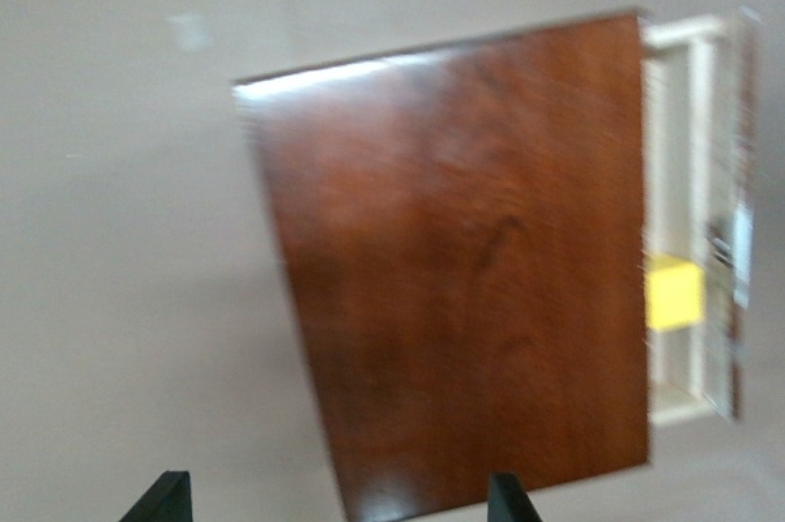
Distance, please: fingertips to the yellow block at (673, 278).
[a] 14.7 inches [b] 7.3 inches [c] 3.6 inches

[a] 14.7 inches

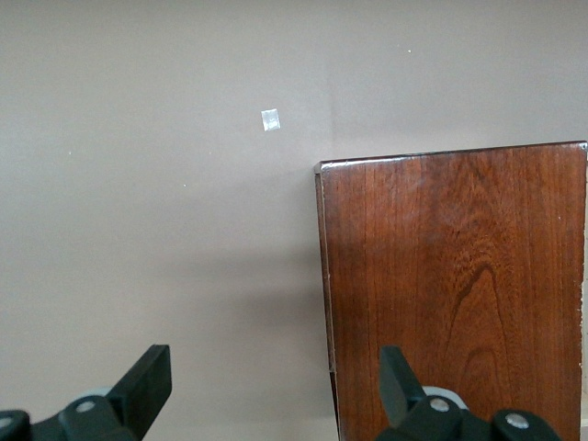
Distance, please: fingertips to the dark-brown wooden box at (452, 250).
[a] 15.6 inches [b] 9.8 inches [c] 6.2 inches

[b] 9.8 inches

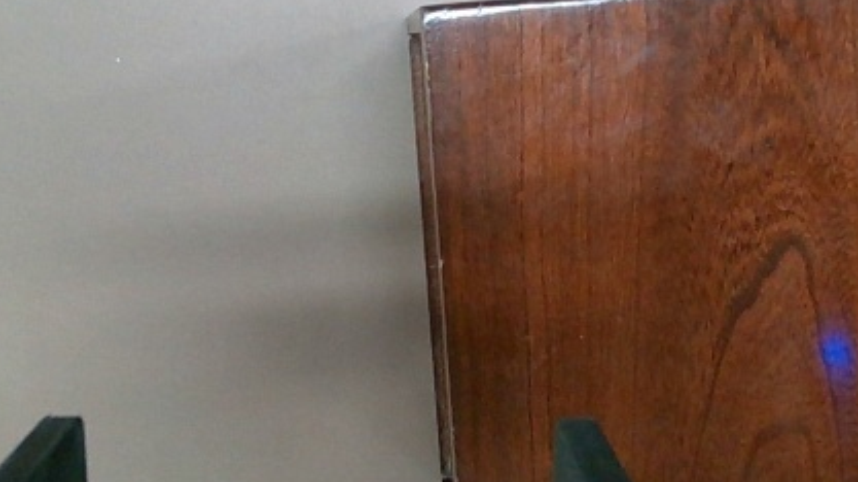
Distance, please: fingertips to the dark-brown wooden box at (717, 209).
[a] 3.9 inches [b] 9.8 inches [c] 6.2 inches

[b] 9.8 inches

